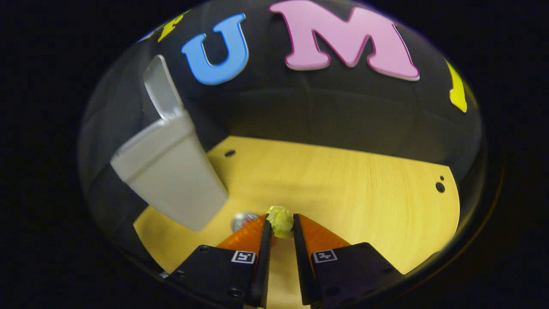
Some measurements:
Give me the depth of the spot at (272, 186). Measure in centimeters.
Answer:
38 cm
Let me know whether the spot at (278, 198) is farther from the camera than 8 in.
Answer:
Yep
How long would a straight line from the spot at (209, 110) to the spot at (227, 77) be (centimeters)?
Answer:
23 cm
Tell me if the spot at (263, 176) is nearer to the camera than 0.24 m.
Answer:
Nope
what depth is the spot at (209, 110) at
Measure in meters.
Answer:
0.57 m
